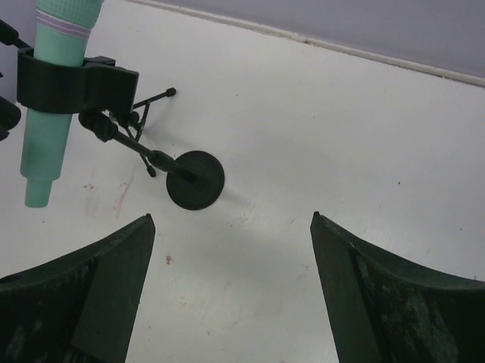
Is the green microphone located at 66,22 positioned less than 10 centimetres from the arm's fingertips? no
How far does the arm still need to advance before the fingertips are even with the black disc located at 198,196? about 24.3 centimetres
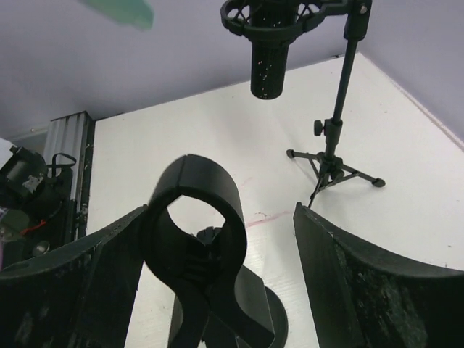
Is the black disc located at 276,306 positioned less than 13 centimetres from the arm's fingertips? no
